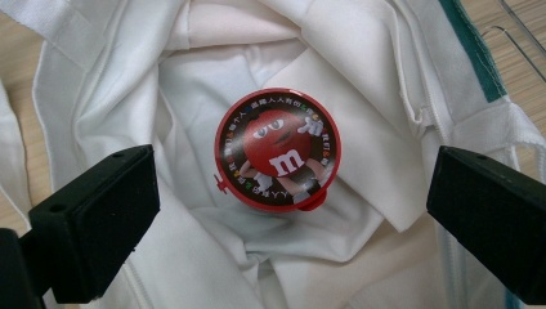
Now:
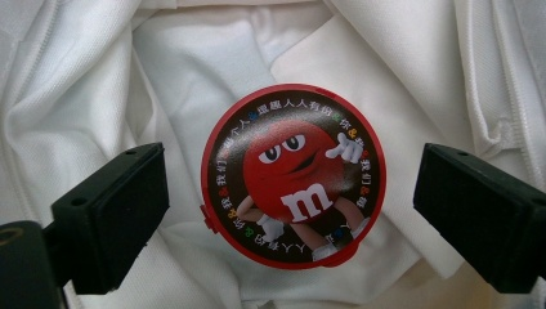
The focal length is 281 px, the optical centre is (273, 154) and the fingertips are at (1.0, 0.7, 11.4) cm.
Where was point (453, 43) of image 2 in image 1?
[392, 63]
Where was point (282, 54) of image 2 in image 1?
[270, 78]
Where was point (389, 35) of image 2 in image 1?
[345, 58]
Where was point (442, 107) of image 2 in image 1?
[390, 108]
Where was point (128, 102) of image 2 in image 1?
[156, 115]
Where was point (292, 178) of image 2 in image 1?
[276, 147]
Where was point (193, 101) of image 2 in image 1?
[203, 116]
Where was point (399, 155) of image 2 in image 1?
[364, 146]
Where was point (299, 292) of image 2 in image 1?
[290, 248]
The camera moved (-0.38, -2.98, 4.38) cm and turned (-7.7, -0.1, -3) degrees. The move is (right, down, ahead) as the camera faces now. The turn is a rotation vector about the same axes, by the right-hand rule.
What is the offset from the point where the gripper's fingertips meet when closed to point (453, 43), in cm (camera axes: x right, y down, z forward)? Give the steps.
In image 1: (392, 63)
Lens distortion: small
With the camera's turn undone = (392, 63) rotated by (7.7, 0.1, 3) degrees = (405, 26)
Shift in x = 405 - 453 = -48 px
Pixels from centre = 405 - 273 = 132 px
Depth = (focal length * move right - pixels from centre * move ahead) / shift = (281 * (-0.38) - 132 * 4.38) / (-48) = (-106.78 - 578.16) / (-48) = -684.94 / (-48) = 14.3 cm
Right of the camera ~ 9.3 cm
Down from the camera ~ -5.8 cm
Offset = (right, down, depth) - fingertips = (9.3, -5.8, 14.3) - (1.0, 0.7, 11.4) = (8.3, -6.5, 2.9) cm
Between the fingers? no
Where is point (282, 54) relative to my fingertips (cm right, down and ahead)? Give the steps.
In image 1: (270, 78)
Lens distortion: small
With the camera's turn undone = (270, 78) rotated by (7.7, 0.1, 3) degrees = (276, 36)
Shift in y = 36 - 54 = -18 px
Pixels from centre = 36 - 154 = -118 px
Depth = (focal length * move down - pixels from centre * move ahead) / shift = (281 * (-2.98) - (-118) * 4.38) / (-18) = (-837.38 - (-516.84)) / (-18) = -320.54 / (-18) = 17.8 cm
Right of the camera = (x - centre x) * depth / focal length = (282 - 273) * 17.8 / 281 = 0.6 cm
Down from the camera = (y - centre y) * depth / focal length = (54 - 154) * 17.8 / 281 = -6.3 cm
Offset = (right, down, depth) - fingertips = (0.6, -6.3, 17.8) - (1.0, 0.7, 11.4) = (-0.4, -7.0, 6.4) cm
Between the fingers? no
